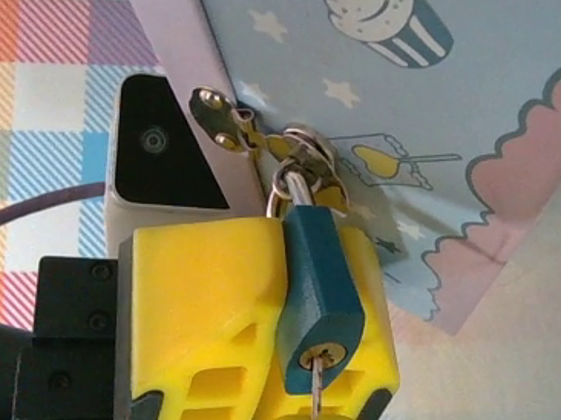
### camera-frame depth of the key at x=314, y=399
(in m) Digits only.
0.099

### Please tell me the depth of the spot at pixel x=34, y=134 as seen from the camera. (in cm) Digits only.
76.4

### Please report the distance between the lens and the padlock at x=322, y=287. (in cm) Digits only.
9.5

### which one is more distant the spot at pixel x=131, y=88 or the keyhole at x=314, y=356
spot at pixel x=131, y=88

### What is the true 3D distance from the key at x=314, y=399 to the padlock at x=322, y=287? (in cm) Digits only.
2.0

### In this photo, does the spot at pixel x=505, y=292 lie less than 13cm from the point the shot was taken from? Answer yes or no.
no

